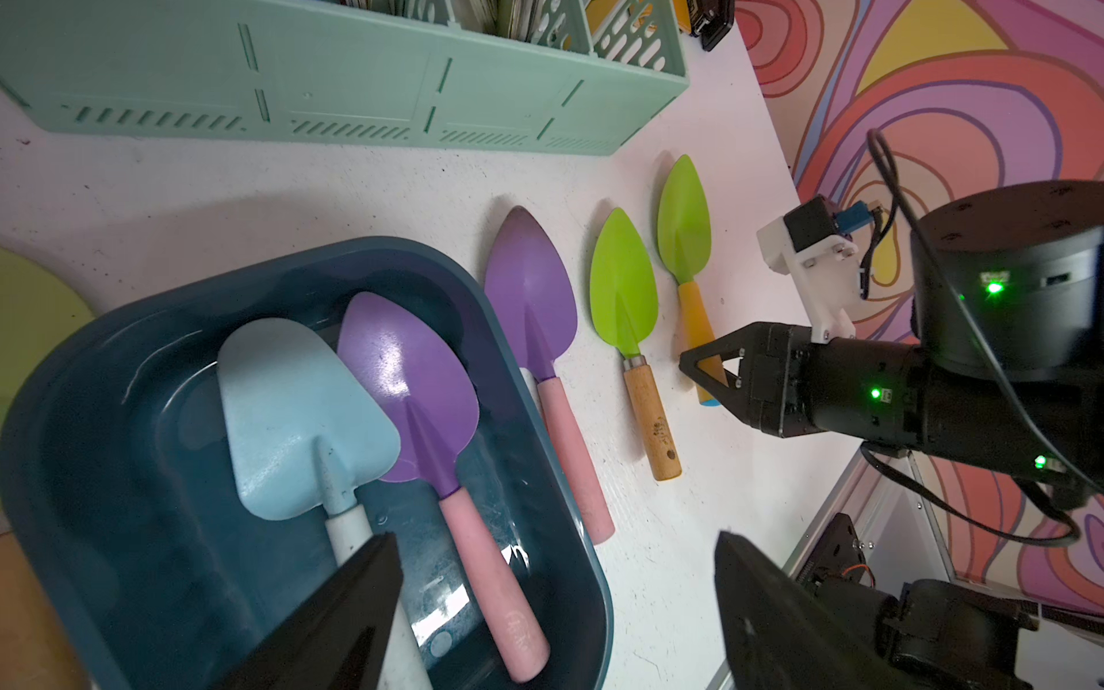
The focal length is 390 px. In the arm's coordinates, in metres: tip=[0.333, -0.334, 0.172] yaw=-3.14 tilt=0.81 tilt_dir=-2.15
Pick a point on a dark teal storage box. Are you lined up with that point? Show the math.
Dark teal storage box: at (170, 578)
Going straight down, the gripper lands at: (423, 477)
Error right in the picture ≈ -0.102 m
Error up in the picture ≈ -0.028 m
Picture right, in the arm's axes = (cos(yaw), sin(yaw)) = (cos(-3.14), sin(-3.14)) = (-1.000, -0.002)
Picture up, in the arm's axes = (-sin(yaw), cos(yaw)) = (0.002, -1.000)
Move = error right × picture right + error up × picture up = -0.102 × (-1.000, -0.002) + (-0.028) × (0.002, -1.000) = (0.102, 0.028) m
Target = tip + move = (0.333, -0.334) + (0.102, 0.028) = (0.435, -0.306) m
Length of the move = √(0.102² + 0.028²) = 0.106 m
Lined up (within 0.02 m)? 0.106 ≥ 0.02, so no
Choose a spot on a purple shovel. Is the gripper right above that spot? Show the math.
Purple shovel: at (400, 360)
Going straight down, the gripper lands at: (423, 477)
Error right in the picture ≈ -0.018 m
Error up in the picture ≈ 0.062 m
Picture right, in the arm's axes = (cos(yaw), sin(yaw)) = (cos(-3.14), sin(-3.14)) = (-1.000, -0.002)
Picture up, in the arm's axes = (-sin(yaw), cos(yaw)) = (0.002, -1.000)
Move = error right × picture right + error up × picture up = -0.018 × (-1.000, -0.002) + 0.062 × (0.002, -1.000) = (0.018, -0.062) m
Target = tip + move = (0.333, -0.334) + (0.018, -0.062) = (0.351, -0.396) m
Length of the move = √(0.018² + (-0.062)²) = 0.065 m
Lined up (within 0.02 m)? 0.065 ≥ 0.02, so no
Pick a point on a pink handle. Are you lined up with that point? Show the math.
Pink handle: at (569, 444)
Going straight down, the gripper lands at: (423, 477)
Error right in the picture ≈ 0.091 m
Error up in the picture ≈ 0.016 m
Picture right, in the arm's axes = (cos(yaw), sin(yaw)) = (cos(-3.14), sin(-3.14)) = (-1.000, -0.002)
Picture up, in the arm's axes = (-sin(yaw), cos(yaw)) = (0.002, -1.000)
Move = error right × picture right + error up × picture up = 0.091 × (-1.000, -0.002) + 0.016 × (0.002, -1.000) = (-0.091, -0.016) m
Target = tip + move = (0.333, -0.334) + (-0.091, -0.016) = (0.242, -0.350) m
Length of the move = √((-0.091)² + (-0.016)²) = 0.092 m
Lined up (within 0.02 m)? 0.092 ≥ 0.02, so no
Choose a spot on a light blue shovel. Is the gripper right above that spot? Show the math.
Light blue shovel: at (312, 434)
Going straight down, the gripper lands at: (423, 477)
Error right in the picture ≈ -0.057 m
Error up in the picture ≈ 0.024 m
Picture right, in the arm's axes = (cos(yaw), sin(yaw)) = (cos(-3.14), sin(-3.14)) = (-1.000, -0.002)
Picture up, in the arm's axes = (-sin(yaw), cos(yaw)) = (0.002, -1.000)
Move = error right × picture right + error up × picture up = -0.057 × (-1.000, -0.002) + 0.024 × (0.002, -1.000) = (0.057, -0.024) m
Target = tip + move = (0.333, -0.334) + (0.057, -0.024) = (0.390, -0.358) m
Length of the move = √(0.057² + (-0.024)²) = 0.062 m
Lined up (within 0.02 m)? 0.062 ≥ 0.02, so no
